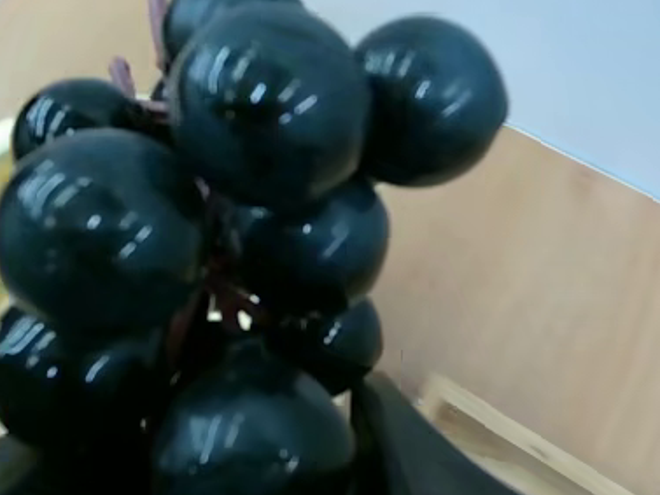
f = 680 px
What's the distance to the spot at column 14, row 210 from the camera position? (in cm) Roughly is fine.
I'd say 7 cm.
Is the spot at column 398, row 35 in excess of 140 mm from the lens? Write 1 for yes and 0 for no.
0
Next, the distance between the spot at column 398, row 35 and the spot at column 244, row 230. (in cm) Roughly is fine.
The distance is about 3 cm.
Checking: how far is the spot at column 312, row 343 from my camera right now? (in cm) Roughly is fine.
The depth is 10 cm.
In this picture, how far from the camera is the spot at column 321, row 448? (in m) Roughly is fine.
Around 0.08 m.
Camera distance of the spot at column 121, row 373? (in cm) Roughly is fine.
The depth is 8 cm.
